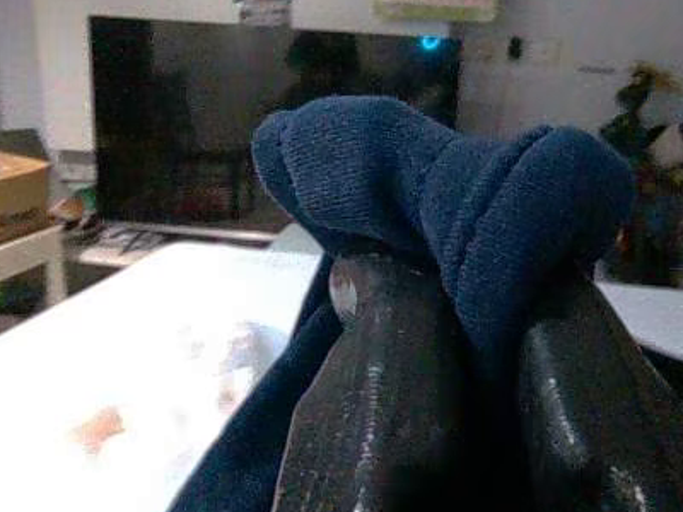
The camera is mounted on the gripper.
Operator: what is distance between the point at (337, 231) and the point at (618, 367)
1: 87 mm
2: 43 mm
3: 62 mm
Robot: 2: 43 mm
Operator: How far off is the point at (403, 142) from the point at (197, 473)?
1: 54 mm
2: 147 mm
3: 33 mm
4: 90 mm
Robot: 1: 54 mm
Operator: Nearer to camera: the point at (618, 367), or the point at (383, 140)?
1: the point at (618, 367)
2: the point at (383, 140)
Robot: 1: the point at (618, 367)
Operator: Quick one: depth of the point at (333, 142)?
1: 87 mm
2: 27 mm
3: 49 mm
Robot: 1: 87 mm
Operator: Camera distance of the point at (403, 142)?
1: 83 mm
2: 52 mm
Robot: 1: 83 mm
Operator: Give me the range from the camera to the point at (506, 243).
1: 284 mm
2: 33 mm
3: 138 mm
4: 67 mm
Robot: 4: 67 mm
Operator: Estimate how far from the lens the point at (197, 473) is.
1: 56 mm
2: 31 mm
3: 17 mm
4: 99 mm
Robot: 4: 99 mm
Operator: Need depth of the point at (337, 231) from the camera.
1: 45 mm
2: 94 mm
3: 21 mm
Robot: 2: 94 mm
